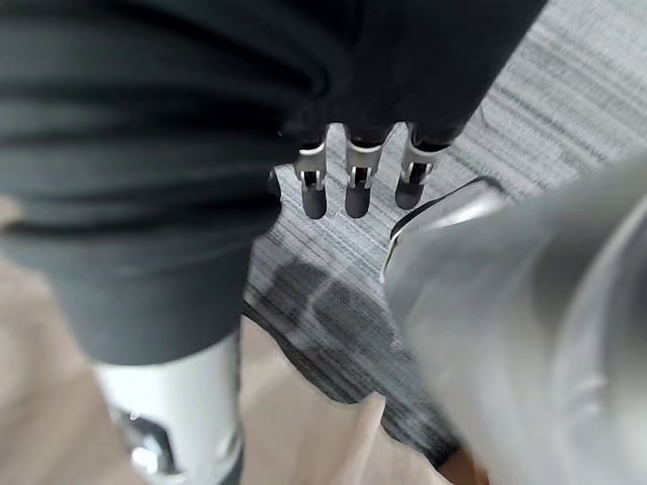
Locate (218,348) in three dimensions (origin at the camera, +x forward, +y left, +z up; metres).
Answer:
(0.068, 0.022, -0.021)

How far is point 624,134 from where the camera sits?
0.461 meters

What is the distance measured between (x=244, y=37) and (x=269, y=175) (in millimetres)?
24

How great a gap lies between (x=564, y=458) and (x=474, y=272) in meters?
0.067

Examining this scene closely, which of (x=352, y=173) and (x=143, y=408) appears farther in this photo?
(x=352, y=173)

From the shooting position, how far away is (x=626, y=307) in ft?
0.272

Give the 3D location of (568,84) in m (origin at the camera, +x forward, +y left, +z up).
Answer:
(0.471, -0.396, 0.266)

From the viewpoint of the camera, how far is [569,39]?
468mm

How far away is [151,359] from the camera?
0.062 metres

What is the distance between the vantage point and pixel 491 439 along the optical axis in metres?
0.114

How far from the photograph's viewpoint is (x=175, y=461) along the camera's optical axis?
7.2 cm

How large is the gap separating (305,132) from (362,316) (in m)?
0.510

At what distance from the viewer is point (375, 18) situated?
0.053 m

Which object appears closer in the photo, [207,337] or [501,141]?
[207,337]

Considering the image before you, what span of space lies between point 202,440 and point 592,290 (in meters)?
0.115

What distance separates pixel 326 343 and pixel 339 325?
42 mm

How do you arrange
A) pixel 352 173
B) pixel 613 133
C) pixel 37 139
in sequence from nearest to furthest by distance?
pixel 37 139
pixel 352 173
pixel 613 133

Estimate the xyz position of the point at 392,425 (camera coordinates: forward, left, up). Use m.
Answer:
(0.552, -0.140, -0.311)

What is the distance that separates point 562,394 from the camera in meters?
0.091

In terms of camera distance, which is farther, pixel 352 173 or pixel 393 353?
pixel 393 353

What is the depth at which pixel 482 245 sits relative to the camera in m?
0.130

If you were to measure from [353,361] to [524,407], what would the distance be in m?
0.487

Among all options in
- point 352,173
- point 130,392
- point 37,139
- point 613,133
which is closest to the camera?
point 37,139
